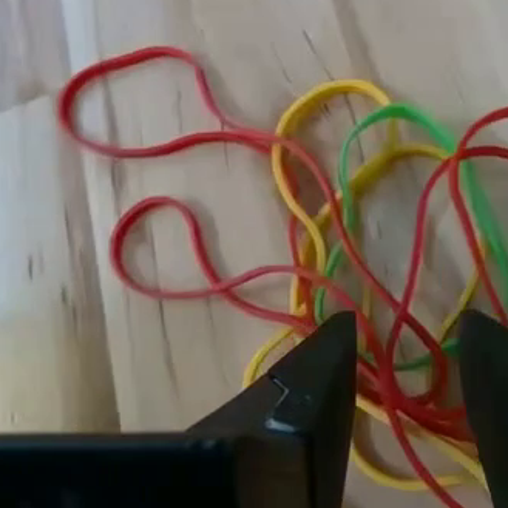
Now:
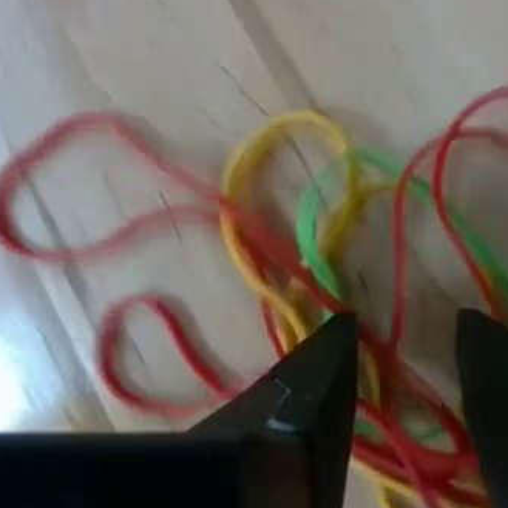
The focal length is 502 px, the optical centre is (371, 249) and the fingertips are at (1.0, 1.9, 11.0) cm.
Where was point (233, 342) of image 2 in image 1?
[249, 254]
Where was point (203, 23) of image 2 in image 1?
[301, 0]
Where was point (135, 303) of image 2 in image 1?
[166, 205]
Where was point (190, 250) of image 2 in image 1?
[233, 173]
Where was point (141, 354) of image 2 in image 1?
[154, 248]
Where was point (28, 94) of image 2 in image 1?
[132, 19]
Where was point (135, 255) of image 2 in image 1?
[180, 165]
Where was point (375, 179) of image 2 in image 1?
[410, 148]
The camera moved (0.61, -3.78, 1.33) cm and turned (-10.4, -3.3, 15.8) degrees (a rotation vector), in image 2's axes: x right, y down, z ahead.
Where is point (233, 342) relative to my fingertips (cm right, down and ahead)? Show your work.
Match in image 1: (249, 254)
Lens distortion: small
With the camera's turn undone = (249, 254) rotated by (10.4, 3.3, -15.8) degrees = (271, 193)
Disparity in y = 193 - 342 = -149 px
Pixels from centre = 193 - 249 = -56 px
Depth = (focal length * move down - pixels from centre * move ahead) / disparity = (502 * (-3.78) - (-56) * 1.33) / (-149) = (-1897.56 - (-74.48)) / (-149) = -1823.08 / (-149) = 12.2 cm
Right of the camera = (x - centre x) * depth / focal length = (233 - 371) * 12.2 / 502 = -3.4 cm
Down from the camera = (y - centre y) * depth / focal length = (342 - 249) * 12.2 / 502 = 2.3 cm
Offset = (right, down, depth) - fingertips = (-3.4, 2.3, 12.2) - (1.0, 1.9, 11.0) = (-4.4, 0.4, 1.2) cm
Is that point where the fingertips would close? maybe
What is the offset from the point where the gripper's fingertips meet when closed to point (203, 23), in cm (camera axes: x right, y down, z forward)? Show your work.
Match in image 1: (301, 0)
Lens distortion: small
With the camera's turn undone = (301, 0) rotated by (10.4, 3.3, -15.8) degrees = (239, -92)
Disparity in y = -92 - 23 = -115 px
Pixels from centre = -92 - 249 = -341 px
Depth = (focal length * move down - pixels from centre * move ahead) / disparity = (502 * (-3.78) - (-341) * 1.33) / (-115) = (-1897.56 - (-453.53)) / (-115) = -1444.03 / (-115) = 12.6 cm
Right of the camera = (x - centre x) * depth / focal length = (203 - 371) * 12.6 / 502 = -4.2 cm
Down from the camera = (y - centre y) * depth / focal length = (23 - 249) * 12.6 / 502 = -5.7 cm
Offset = (right, down, depth) - fingertips = (-4.2, -5.7, 12.6) - (1.0, 1.9, 11.0) = (-5.2, -7.6, 1.6) cm
Is that point where the fingertips would close? no
